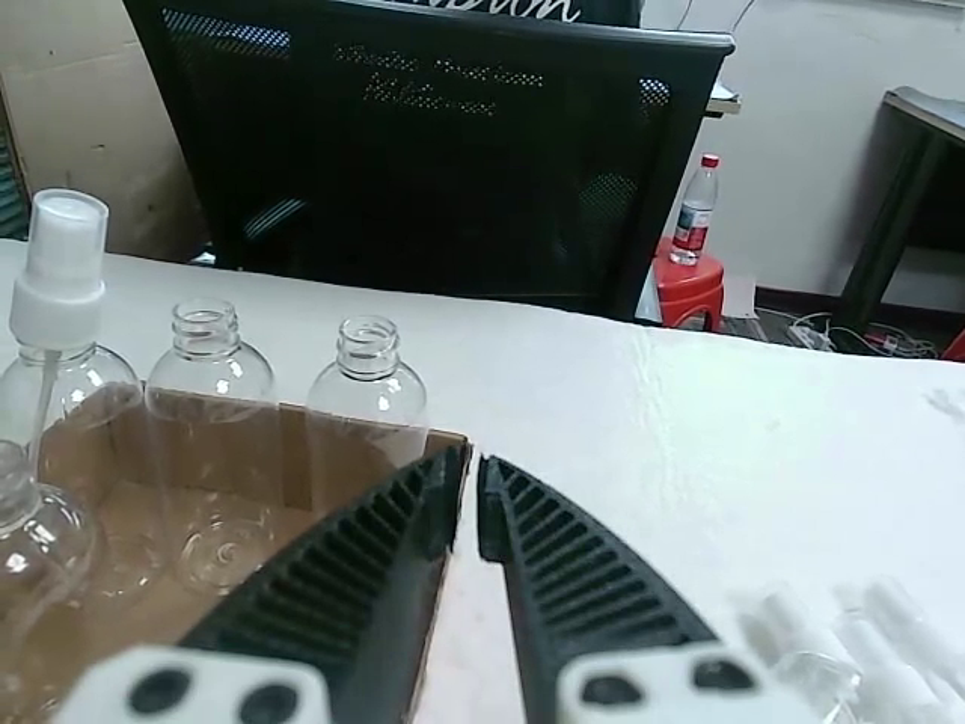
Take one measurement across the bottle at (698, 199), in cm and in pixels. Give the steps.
Real span ~ 21.7 cm
Edges: (683, 264), (710, 154)
Span in the image = sqrt((710 - 683)**2 + (264 - 154)**2) = 113 px
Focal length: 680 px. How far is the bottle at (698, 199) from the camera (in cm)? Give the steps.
Depth = focal length * real span / span in the image = 680 * 21.7 / 113 = 130.6 cm
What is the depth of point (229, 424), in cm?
22.5
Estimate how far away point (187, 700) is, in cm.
6.9
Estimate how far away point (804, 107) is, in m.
1.882
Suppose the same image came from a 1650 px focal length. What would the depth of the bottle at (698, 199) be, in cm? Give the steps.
Depth = focal length * real span / span in the image = 1650 * 21.7 / 113 = 316.9 cm
